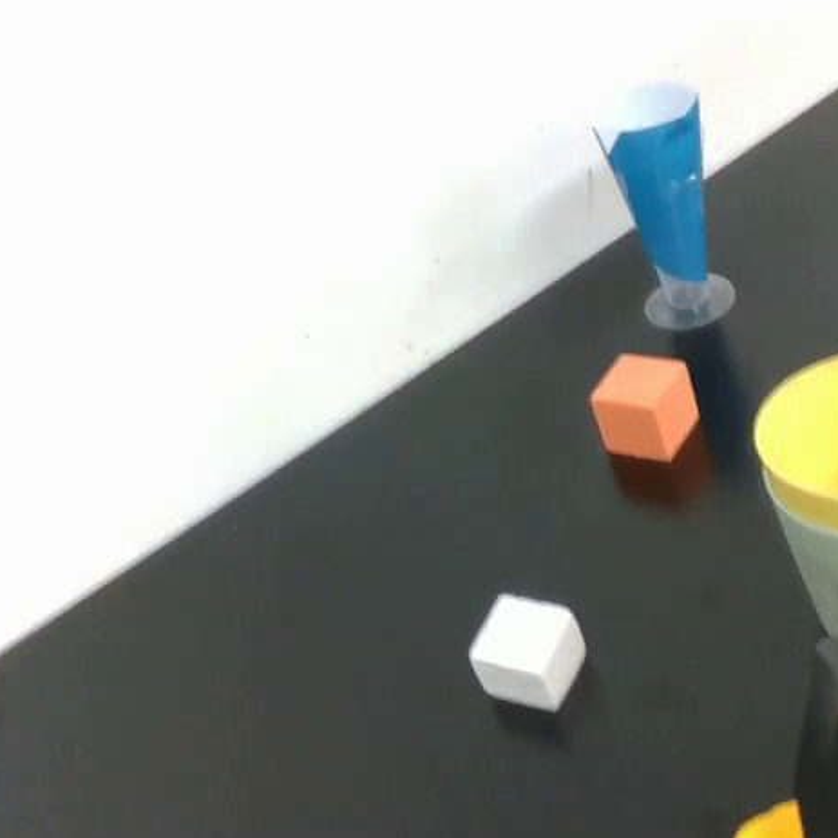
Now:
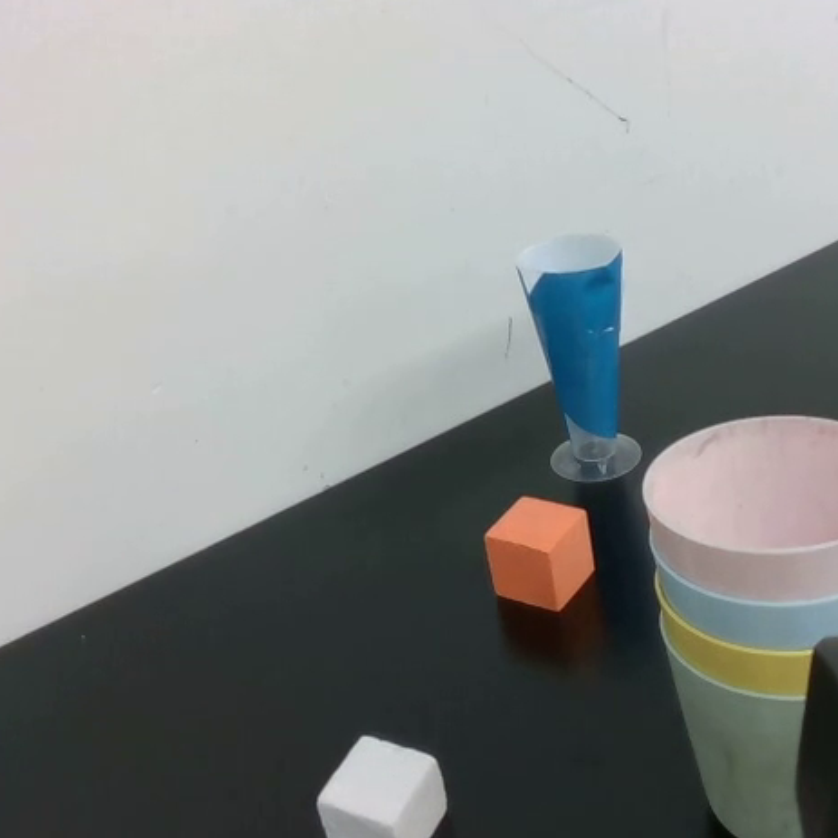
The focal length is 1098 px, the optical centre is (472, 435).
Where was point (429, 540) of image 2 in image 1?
[537, 403]
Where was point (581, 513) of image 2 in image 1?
[681, 365]
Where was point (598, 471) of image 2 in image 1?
[693, 316]
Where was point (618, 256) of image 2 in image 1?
[694, 103]
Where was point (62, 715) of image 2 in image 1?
[232, 599]
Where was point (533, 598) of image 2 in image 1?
[643, 451]
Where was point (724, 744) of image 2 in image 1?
[836, 580]
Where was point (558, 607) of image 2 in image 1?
[668, 458]
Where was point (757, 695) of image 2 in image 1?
out of view
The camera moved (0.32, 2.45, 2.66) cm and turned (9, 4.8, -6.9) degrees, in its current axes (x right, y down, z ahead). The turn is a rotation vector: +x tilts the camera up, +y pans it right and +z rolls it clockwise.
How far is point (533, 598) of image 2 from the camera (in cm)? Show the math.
Same point in image 1: (643, 451)
Lens distortion: small
Without the rotation = (643, 451) rotated by (-9, -4.8, 6.9) degrees = (538, 639)
Parallax in y = 639 - 598 = 41 px
Pixels from centre = 639 - 435 = 204 px
Depth = (focal length * move down - pixels from centre * move ahead) / parallax = (1098 * 2.45 - 204 * 2.66) / 41 = (2690.1 - 542.64) / 41 = 2147.46 / 41 = 52.4 cm
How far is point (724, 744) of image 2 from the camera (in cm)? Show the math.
Same point in image 1: (836, 580)
Lens distortion: small
Without the rotation = (836, 580) rotated by (-9, -4.8, 6.9) degrees = (717, 793)
Parallax in y = 793 - 744 = 49 px
Pixels from centre = 793 - 435 = 358 px
Depth = (focal length * move down - pixels from centre * move ahead) / parallax = (1098 * 2.45 - 358 * 2.66) / 49 = (2690.1 - 952.28) / 49 = 1737.82 / 49 = 35.5 cm
